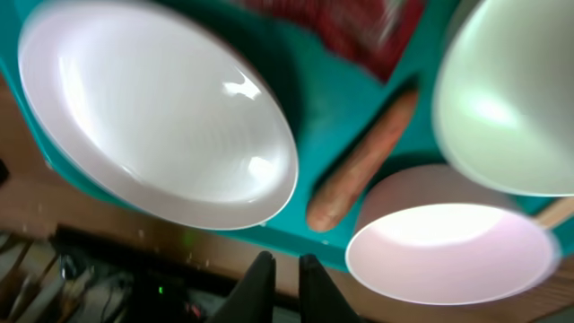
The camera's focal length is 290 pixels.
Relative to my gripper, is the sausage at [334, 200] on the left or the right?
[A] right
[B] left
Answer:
A
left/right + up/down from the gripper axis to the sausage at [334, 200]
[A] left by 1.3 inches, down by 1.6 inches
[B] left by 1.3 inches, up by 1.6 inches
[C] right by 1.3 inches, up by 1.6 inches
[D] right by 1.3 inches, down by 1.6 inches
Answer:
D
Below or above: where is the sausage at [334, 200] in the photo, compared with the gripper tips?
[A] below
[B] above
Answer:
B
